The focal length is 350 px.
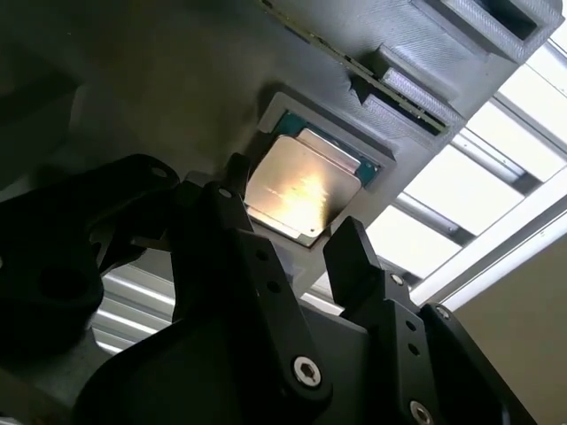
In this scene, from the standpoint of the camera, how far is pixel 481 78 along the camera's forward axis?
0.133 m

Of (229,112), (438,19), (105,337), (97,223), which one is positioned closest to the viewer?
(97,223)

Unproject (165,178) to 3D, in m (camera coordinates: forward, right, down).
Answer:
(0.104, -0.035, -0.010)

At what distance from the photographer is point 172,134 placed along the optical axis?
152mm

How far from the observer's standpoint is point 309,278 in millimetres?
200

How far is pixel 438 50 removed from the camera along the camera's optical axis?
0.128 m

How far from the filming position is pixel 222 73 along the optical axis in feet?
0.449

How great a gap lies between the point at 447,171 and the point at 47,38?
17.7 cm

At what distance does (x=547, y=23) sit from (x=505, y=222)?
0.108 metres

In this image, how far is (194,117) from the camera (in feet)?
0.485

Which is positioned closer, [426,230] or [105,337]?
[426,230]

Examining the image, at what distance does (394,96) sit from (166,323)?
8.32 inches

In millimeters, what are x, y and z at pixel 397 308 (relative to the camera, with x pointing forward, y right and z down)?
(96, 31, 26)

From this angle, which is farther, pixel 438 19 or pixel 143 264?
pixel 143 264

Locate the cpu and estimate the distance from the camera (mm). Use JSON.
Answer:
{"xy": [297, 187], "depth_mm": 149}

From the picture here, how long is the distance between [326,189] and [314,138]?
0.076 ft

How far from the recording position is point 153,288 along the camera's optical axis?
222mm

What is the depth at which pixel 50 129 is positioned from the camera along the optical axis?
0.137 m
